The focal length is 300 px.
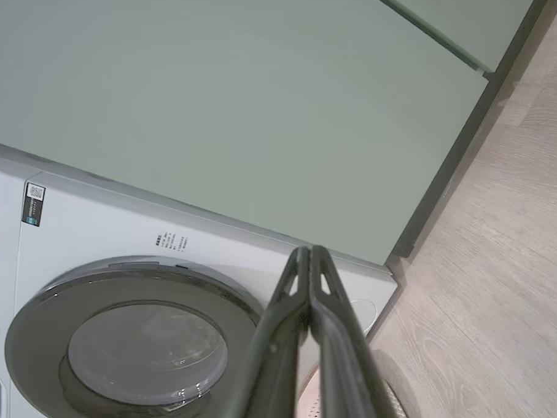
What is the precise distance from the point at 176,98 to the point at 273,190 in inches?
8.21

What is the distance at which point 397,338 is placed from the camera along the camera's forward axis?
0.653 metres

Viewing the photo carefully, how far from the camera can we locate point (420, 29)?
1.662ft

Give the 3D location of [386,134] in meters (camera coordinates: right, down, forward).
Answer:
(0.200, -0.137, 0.549)

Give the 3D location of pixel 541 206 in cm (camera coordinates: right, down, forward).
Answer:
(43.4, -0.5, 45.2)

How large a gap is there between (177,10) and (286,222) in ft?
1.188

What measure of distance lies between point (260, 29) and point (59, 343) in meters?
0.639

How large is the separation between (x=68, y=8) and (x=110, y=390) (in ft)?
2.343

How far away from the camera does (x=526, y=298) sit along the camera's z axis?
0.422 m

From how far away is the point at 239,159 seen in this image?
52.6 centimetres

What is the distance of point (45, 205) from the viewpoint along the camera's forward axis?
0.494m

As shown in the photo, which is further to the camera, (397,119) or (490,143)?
(490,143)

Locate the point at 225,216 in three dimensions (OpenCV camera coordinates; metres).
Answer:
(-0.097, 0.015, 0.570)

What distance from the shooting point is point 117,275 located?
0.512 meters

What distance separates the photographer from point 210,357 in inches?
27.01

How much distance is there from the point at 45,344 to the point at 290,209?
0.502m

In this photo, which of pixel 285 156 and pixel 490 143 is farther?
pixel 490 143

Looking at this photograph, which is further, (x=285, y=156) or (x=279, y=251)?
(x=279, y=251)

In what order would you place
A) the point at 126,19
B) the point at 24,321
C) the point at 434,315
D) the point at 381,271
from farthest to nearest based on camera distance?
the point at 381,271 → the point at 434,315 → the point at 24,321 → the point at 126,19

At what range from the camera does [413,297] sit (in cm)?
64.9

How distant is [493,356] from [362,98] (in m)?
0.485

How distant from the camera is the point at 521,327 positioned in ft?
1.360

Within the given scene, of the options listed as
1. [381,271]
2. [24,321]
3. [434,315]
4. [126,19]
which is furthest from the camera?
[381,271]
